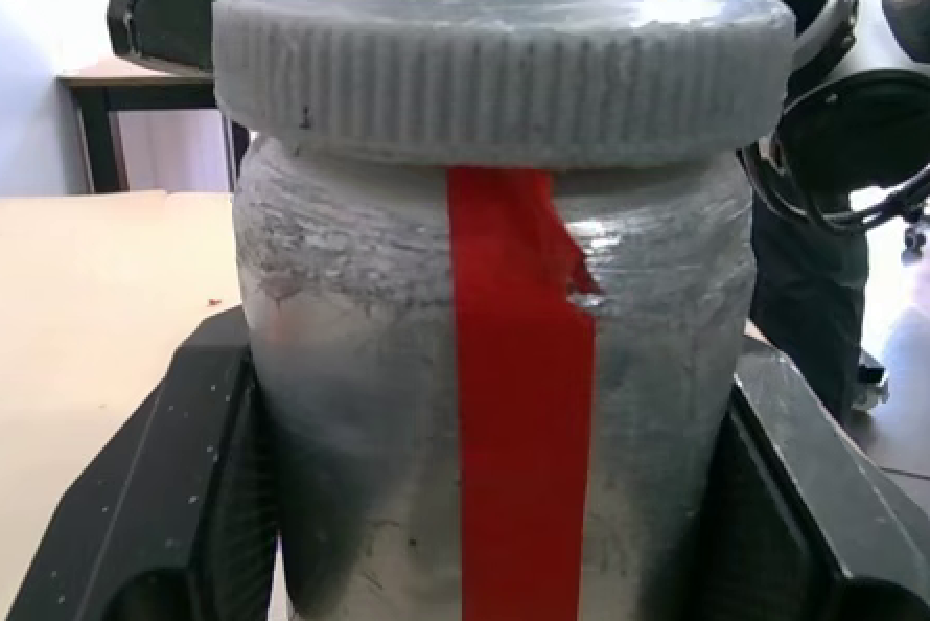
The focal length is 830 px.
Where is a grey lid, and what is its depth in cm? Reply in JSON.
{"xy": [531, 70], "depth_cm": 5.6}
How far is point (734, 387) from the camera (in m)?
0.073
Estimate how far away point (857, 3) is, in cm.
29.0
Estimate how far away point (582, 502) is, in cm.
6.4
